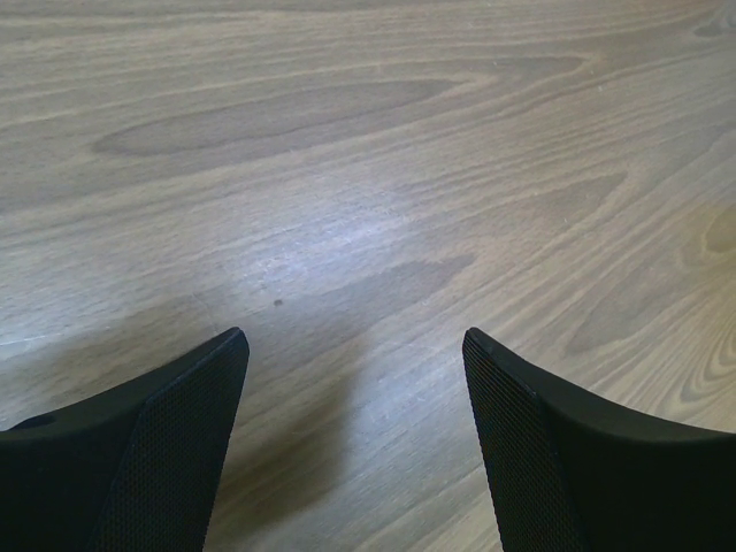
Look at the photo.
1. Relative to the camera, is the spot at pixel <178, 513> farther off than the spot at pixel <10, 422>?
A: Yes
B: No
B
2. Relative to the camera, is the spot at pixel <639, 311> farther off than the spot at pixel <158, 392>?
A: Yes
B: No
A
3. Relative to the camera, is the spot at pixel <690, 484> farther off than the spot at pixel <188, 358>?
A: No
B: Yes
A
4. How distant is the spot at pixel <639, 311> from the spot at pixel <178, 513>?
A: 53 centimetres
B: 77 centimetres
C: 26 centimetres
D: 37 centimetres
C
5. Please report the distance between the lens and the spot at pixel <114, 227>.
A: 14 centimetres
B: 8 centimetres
A
